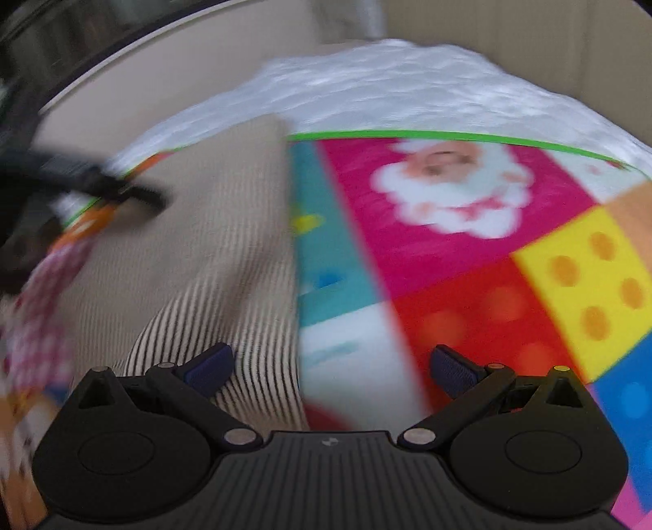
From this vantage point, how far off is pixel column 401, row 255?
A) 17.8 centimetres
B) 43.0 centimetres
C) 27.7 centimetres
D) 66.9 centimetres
A
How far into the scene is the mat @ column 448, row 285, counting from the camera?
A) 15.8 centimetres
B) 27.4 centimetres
A
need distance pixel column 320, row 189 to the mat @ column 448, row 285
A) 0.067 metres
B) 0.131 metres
B
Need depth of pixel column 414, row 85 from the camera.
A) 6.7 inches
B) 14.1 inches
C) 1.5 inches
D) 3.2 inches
B
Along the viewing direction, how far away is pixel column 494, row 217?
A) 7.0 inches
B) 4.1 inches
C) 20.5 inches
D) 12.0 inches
A
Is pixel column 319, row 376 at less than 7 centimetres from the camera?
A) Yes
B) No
B
